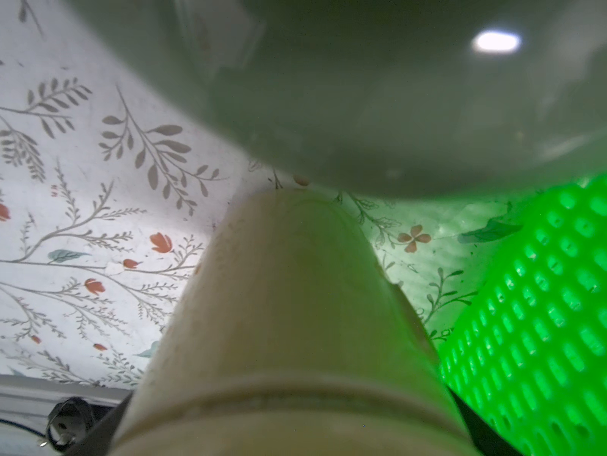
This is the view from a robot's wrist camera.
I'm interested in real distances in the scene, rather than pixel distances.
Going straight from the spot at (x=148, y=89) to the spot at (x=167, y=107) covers 8 mm.
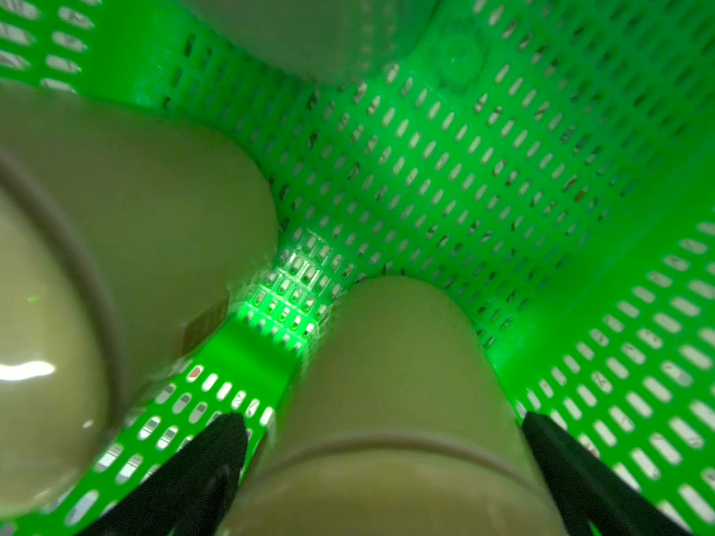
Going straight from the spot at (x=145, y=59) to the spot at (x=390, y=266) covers 120 mm.
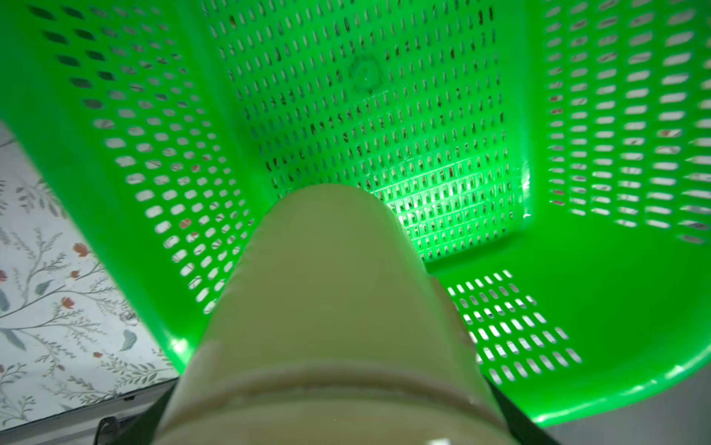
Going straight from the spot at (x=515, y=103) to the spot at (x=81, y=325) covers 400 mm.
